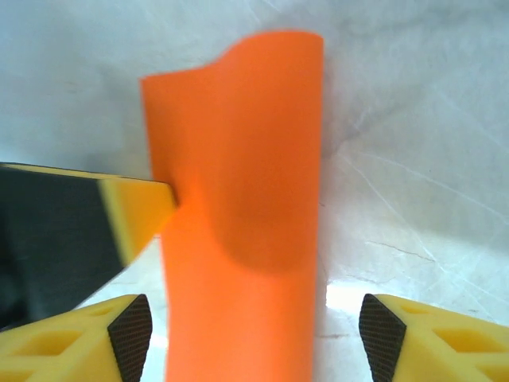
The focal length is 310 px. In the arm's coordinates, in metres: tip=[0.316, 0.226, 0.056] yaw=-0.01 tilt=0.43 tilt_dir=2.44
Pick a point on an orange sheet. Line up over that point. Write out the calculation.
Orange sheet: at (234, 122)
Going straight down, the gripper lands at: (288, 257)
Offset right in the picture ≈ -0.024 m
Offset up in the picture ≈ 0.055 m
Picture right, in the arm's axes = (cos(yaw), sin(yaw)) = (cos(-0.01), sin(-0.01)) = (1.000, -0.010)
Picture up, in the arm's axes = (-sin(yaw), cos(yaw)) = (0.010, 1.000)
Move = offset right × picture right + offset up × picture up = -0.024 × (1.000, -0.010) + 0.055 × (0.010, 1.000) = (-0.023, 0.055) m
New position = tip + move = (0.316, 0.226) + (-0.023, 0.055) = (0.293, 0.281) m
Length of the move = √((-0.023)² + 0.055²) = 0.060 m
Lined up before moving (within 0.02 m)? 0.060 ≥ 0.02, so no
